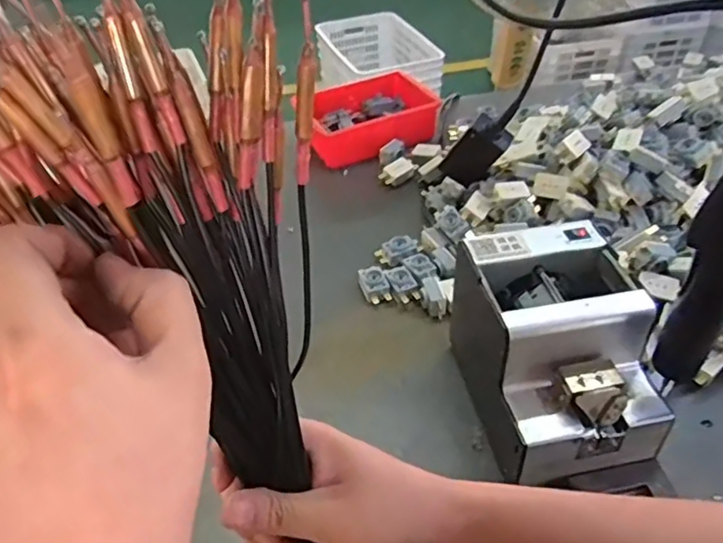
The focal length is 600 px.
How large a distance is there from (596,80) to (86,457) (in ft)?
3.27

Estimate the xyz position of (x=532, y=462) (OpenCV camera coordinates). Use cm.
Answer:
(13.9, 15.5, 49.1)

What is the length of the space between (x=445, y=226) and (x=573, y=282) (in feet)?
0.64

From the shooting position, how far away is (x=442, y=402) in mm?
588

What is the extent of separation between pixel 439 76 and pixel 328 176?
1413 mm

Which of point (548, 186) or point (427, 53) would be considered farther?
point (427, 53)

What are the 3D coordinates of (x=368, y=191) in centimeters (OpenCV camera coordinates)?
(1.0, -11.0, 83.0)

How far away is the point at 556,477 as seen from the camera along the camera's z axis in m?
0.49

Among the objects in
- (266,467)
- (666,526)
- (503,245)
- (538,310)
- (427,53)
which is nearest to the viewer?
(266,467)

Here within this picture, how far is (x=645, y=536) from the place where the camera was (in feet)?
1.02

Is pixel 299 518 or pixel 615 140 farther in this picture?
pixel 615 140

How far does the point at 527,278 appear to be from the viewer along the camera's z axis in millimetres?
547

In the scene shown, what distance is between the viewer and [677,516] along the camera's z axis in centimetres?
32.5

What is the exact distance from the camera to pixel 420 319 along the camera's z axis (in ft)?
2.16

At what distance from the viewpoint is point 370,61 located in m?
2.38

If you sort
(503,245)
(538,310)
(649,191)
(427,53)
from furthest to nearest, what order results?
(427,53), (649,191), (503,245), (538,310)

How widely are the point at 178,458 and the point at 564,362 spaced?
377 mm

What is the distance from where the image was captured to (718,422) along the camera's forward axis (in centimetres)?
55.9

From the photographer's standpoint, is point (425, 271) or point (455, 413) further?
point (425, 271)

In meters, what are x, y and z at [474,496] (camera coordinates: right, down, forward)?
(0.060, 0.120, 0.322)

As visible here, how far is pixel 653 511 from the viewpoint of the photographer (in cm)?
32.6

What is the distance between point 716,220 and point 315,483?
0.949 feet

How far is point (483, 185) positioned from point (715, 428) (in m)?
0.36
